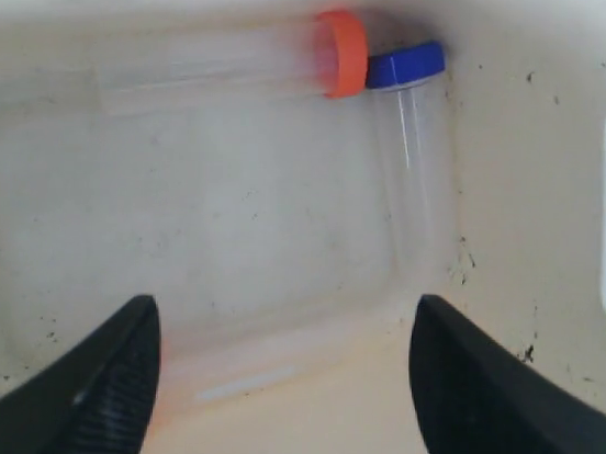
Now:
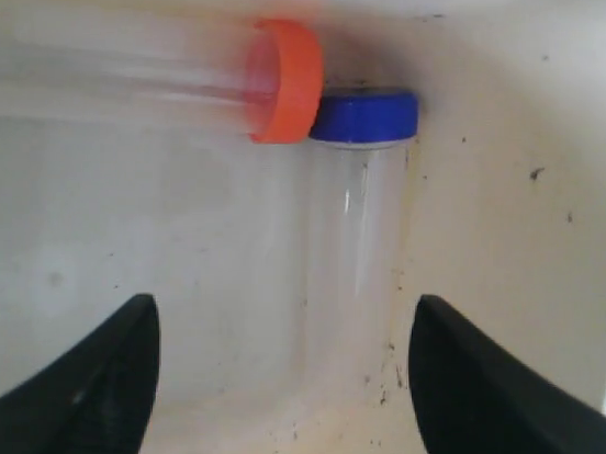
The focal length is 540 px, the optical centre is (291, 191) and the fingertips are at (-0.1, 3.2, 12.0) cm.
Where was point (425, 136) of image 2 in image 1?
[454, 72]
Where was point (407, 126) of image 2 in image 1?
[436, 65]
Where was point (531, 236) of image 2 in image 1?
[539, 123]
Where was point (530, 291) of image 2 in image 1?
[547, 163]
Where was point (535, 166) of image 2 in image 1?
[528, 71]
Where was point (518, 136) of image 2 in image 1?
[515, 53]
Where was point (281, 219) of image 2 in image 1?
[359, 153]
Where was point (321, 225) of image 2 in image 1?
[388, 153]
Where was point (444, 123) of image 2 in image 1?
[464, 58]
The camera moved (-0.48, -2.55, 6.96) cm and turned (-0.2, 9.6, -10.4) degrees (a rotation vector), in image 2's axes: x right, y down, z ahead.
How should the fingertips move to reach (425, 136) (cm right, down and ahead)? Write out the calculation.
Match in image 1: (454, 72)
Lens distortion: small
Without the rotation = (454, 72) rotated by (0.2, -9.6, 10.4) degrees = (378, 97)
Shift in x = 378 - 425 = -47 px
Pixels from centre = 378 - 291 = 87 px
Depth = (focal length * move right - pixels from centre * move ahead) / shift = (540 * (-0.48) - 87 * 6.96) / (-47) = (-259.2 - 605.52) / (-47) = -864.72 / (-47) = 18.4 cm
Right of the camera = (x - centre x) * depth / focal length = (425 - 291) * 18.4 / 540 = 4.6 cm
Down from the camera = (y - centre y) * depth / focal length = (136 - 191) * 18.4 / 540 = -1.9 cm
Offset = (right, down, depth) - fingertips = (4.6, -1.9, 18.4) - (-0.1, 3.2, 12.0) = (4.7, -5.1, 6.4) cm
Is that point where the fingertips would close? no
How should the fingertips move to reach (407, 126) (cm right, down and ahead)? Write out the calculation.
Match in image 1: (436, 65)
Lens distortion: small
Without the rotation = (436, 65) rotated by (0.2, -9.6, 10.4) degrees = (362, 87)
Shift in x = 362 - 407 = -45 px
Pixels from centre = 362 - 291 = 71 px
Depth = (focal length * move right - pixels from centre * move ahead) / shift = (540 * (-0.48) - 71 * 6.96) / (-45) = (-259.2 - 494.16) / (-45) = -753.36 / (-45) = 16.7 cm
Right of the camera = (x - centre x) * depth / focal length = (407 - 291) * 16.7 / 540 = 3.6 cm
Down from the camera = (y - centre y) * depth / focal length = (126 - 191) * 16.7 / 540 = -2.0 cm
Offset = (right, down, depth) - fingertips = (3.6, -2.0, 16.7) - (-0.1, 3.2, 12.0) = (3.7, -5.2, 4.7) cm
Is that point where the fingertips would close? no
